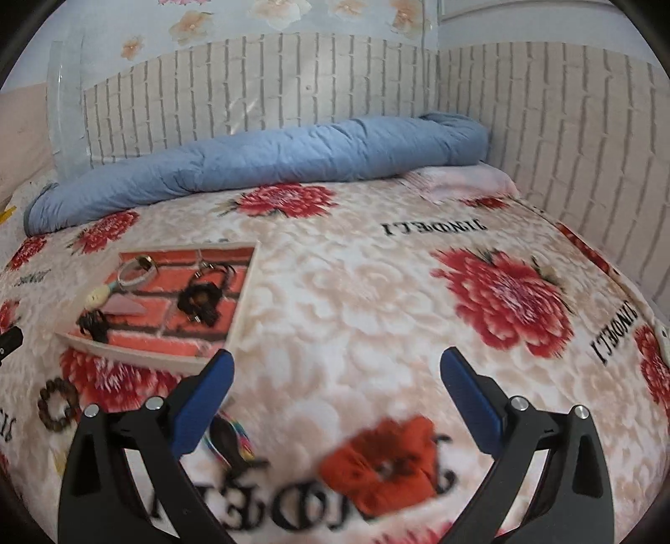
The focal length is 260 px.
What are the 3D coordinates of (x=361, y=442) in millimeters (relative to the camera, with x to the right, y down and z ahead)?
(20, 135, 175)

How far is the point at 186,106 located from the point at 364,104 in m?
0.84

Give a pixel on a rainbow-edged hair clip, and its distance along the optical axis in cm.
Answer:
(233, 440), 17.5 cm

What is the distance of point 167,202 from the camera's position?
2.231 ft

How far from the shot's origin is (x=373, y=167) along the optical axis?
0.76 meters

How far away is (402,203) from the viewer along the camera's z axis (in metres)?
0.65

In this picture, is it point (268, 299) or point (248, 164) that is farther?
point (248, 164)

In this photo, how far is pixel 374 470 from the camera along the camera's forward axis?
15.1 centimetres

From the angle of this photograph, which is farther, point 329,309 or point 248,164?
point 248,164

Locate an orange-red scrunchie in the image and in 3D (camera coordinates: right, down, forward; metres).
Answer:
(387, 463), at (0.039, 0.143, 0.155)

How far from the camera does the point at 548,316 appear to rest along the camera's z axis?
315 mm

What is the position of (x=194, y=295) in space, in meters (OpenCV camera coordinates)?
(-0.199, 0.030, 0.325)

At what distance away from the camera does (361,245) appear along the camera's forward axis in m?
0.46

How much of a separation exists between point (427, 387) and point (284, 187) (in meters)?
0.67

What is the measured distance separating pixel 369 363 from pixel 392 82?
4.184 feet

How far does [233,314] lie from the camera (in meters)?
0.32

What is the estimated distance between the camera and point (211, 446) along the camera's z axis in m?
0.17

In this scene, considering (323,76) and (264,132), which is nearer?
(264,132)

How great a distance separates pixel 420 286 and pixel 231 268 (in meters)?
0.30
